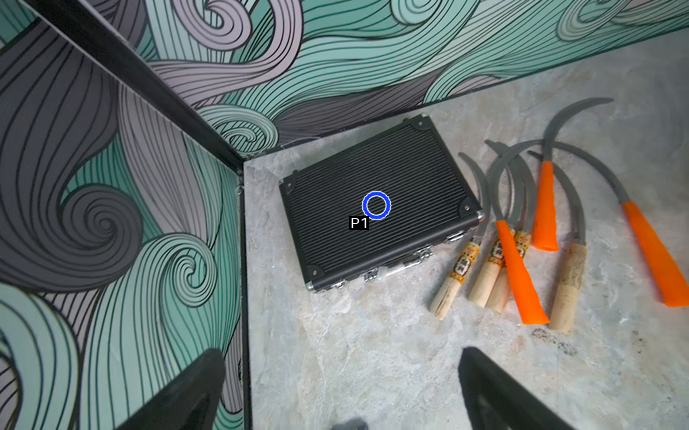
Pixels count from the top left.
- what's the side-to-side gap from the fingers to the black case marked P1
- 0.061 m right
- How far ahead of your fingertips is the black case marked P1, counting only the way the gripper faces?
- 0.304 m
